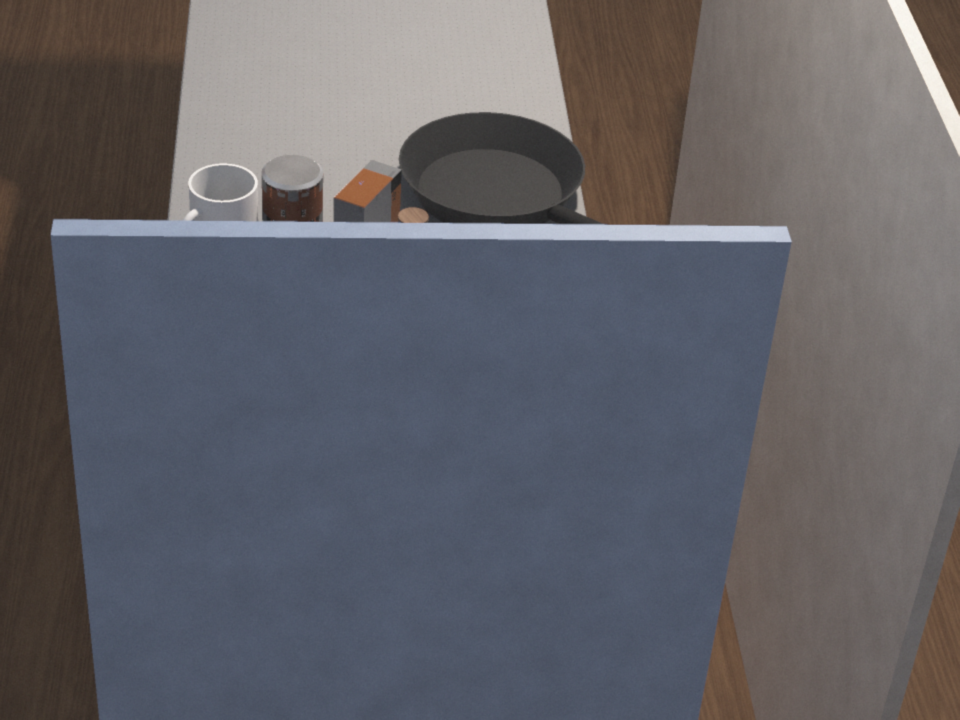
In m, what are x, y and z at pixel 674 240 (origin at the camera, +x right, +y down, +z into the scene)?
(0.146, -0.090, 1.460)

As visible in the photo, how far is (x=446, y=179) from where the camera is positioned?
2.530 metres

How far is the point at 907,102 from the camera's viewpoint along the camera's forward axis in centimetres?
217.5

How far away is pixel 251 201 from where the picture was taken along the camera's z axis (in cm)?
230.2

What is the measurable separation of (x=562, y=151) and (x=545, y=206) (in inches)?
3.78

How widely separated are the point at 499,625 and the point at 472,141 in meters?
1.017

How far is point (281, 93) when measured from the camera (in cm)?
267.7

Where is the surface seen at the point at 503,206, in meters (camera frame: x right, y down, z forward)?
(0.030, -0.196, 2.489)

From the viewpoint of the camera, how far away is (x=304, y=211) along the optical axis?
2.336m

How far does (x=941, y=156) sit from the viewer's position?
6.748ft

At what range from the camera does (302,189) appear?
7.593 ft

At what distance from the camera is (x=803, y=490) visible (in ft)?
8.622

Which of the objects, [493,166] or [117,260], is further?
[493,166]

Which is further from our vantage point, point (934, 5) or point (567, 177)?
point (934, 5)

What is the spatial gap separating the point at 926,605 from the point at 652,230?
85.6 cm

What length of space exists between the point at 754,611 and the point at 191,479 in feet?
4.949

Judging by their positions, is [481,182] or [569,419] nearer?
[569,419]

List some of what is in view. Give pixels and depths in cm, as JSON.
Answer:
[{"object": "can", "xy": [292, 190], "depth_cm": 231.2}]
